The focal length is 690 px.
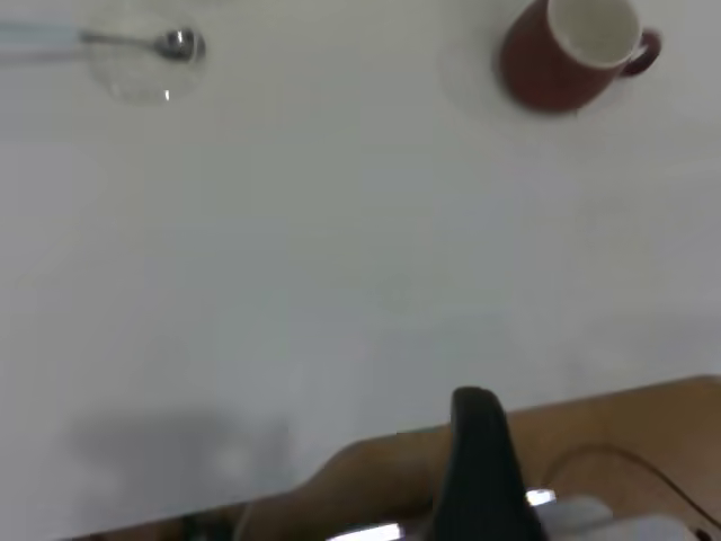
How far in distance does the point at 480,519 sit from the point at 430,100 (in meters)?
0.522

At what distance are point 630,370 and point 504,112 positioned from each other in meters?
0.238

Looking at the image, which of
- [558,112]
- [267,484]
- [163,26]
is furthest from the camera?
[558,112]

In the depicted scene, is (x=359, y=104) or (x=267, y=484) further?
(x=359, y=104)

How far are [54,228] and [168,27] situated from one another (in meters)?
0.179

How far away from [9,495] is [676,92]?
623mm

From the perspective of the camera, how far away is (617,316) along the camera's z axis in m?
0.572

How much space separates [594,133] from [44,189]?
443mm

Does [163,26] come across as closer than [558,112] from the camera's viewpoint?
Yes

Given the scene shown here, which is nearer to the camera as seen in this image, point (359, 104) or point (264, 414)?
point (264, 414)

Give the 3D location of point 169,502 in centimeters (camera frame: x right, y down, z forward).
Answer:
(-13.5, 15.2, 47.2)

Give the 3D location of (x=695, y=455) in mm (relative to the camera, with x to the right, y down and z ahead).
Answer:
(271, 147, 577)

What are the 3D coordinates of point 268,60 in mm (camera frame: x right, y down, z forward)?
(-79, -174, 551)

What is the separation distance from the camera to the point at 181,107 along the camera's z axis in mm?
528

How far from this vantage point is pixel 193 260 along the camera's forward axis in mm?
506

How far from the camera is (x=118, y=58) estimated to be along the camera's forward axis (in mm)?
526

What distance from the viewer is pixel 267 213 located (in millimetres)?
526

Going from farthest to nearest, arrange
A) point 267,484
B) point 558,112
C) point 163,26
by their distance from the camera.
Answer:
point 558,112, point 163,26, point 267,484

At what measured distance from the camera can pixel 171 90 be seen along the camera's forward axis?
529 millimetres

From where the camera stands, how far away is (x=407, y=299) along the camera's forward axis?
53.6 cm

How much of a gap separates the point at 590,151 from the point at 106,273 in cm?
40.5

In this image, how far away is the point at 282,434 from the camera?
0.496 meters

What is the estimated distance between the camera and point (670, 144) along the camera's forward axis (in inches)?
24.28
